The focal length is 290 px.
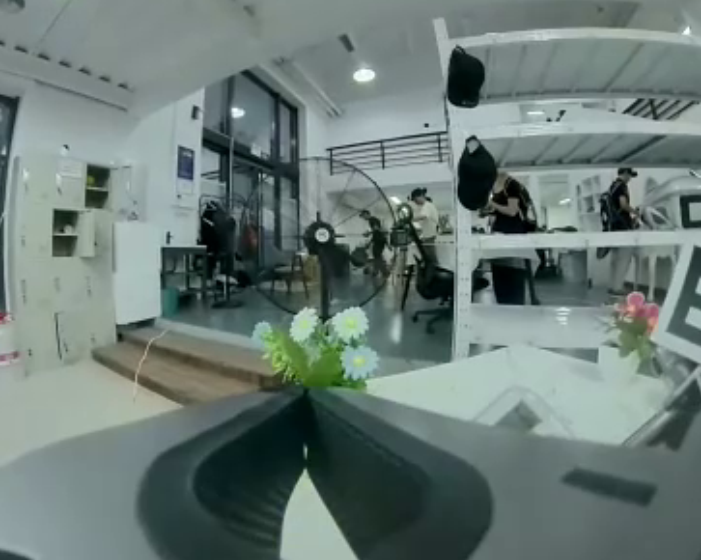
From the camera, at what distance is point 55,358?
168.6 cm

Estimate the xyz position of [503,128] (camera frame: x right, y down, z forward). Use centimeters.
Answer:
(60.7, -56.7, 100.0)

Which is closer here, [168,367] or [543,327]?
[543,327]

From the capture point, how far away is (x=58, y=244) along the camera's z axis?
1787mm

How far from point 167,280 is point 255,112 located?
398.7 centimetres

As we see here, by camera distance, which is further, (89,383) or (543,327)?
(89,383)

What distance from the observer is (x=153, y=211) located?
2907mm

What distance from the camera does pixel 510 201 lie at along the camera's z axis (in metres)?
2.464

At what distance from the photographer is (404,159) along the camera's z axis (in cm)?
705.1

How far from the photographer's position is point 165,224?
3085 mm

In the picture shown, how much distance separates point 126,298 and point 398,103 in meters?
7.124

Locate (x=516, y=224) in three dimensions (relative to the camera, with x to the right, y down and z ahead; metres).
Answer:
(1.498, -0.464, 2.471)

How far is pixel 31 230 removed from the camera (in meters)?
1.465

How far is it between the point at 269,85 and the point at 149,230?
4.749 meters

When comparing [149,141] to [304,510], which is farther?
[149,141]

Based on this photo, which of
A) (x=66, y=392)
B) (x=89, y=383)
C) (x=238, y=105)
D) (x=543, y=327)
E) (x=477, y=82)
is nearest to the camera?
(x=477, y=82)

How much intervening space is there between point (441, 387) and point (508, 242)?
0.773m

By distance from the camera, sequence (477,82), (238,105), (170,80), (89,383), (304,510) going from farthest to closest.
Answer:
(238,105)
(170,80)
(89,383)
(477,82)
(304,510)

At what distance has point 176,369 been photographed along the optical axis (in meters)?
1.930

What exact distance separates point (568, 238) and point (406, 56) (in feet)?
19.631

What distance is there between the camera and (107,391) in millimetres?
1632

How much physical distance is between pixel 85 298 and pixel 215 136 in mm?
3313

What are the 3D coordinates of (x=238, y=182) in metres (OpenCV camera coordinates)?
(-1.981, -1.746, 4.759)
